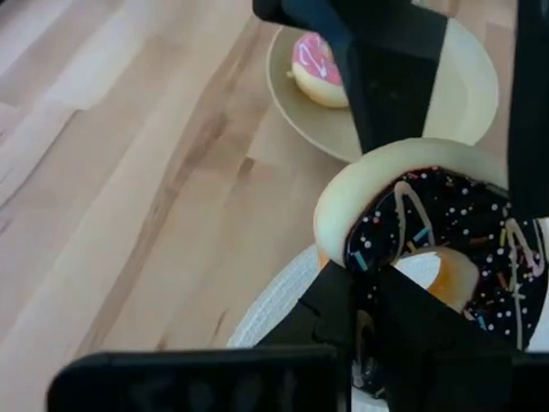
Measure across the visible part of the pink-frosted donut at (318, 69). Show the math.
Real size ~ 6.1 cm
Opposite edges: (299, 38), (327, 106)
Size in the image = sqrt((327 - 299)**2 + (106 - 38)**2) = 74 px
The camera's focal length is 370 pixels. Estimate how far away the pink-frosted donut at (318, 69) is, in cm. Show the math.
Distance = focal length * real size / size in the image = 370 * 6.1 / 74 = 30.5 cm
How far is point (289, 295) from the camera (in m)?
0.253
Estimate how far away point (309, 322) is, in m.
0.067
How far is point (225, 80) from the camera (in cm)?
33.1
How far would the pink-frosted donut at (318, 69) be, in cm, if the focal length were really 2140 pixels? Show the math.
Distance = focal length * real size / size in the image = 2140 * 6.1 / 74 = 176.4 cm
